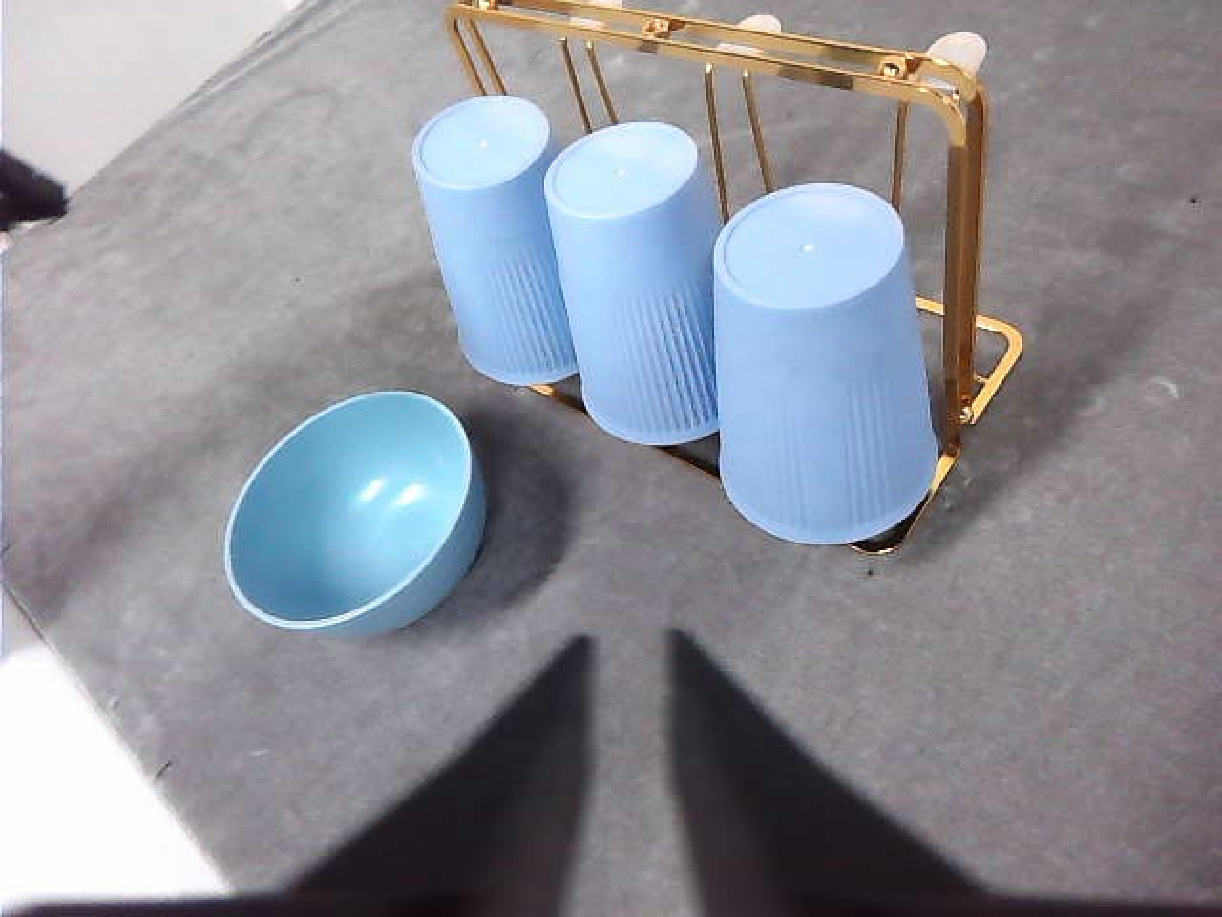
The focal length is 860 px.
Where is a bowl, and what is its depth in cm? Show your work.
Pixel: (354, 530)
Edges: (231, 513), (484, 513)
Span in pixels = 484 - 231 = 253 px
True span ≈ 11.8 cm
Distance = focal length · true span / span in pixels = 860 · 11.8 / 253 = 40.1 cm
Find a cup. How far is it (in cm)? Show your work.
Pixel: (829, 444)
Edges: (819, 184), (831, 543)
Span in pixels = √((831 - 819)² + (543 - 184)²) = 359 px
True span ≈ 12.4 cm
Distance = focal length · true span / span in pixels = 860 · 12.4 / 359 = 29.7 cm
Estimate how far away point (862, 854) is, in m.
0.07
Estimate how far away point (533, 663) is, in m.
0.37
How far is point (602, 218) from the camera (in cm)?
29.2
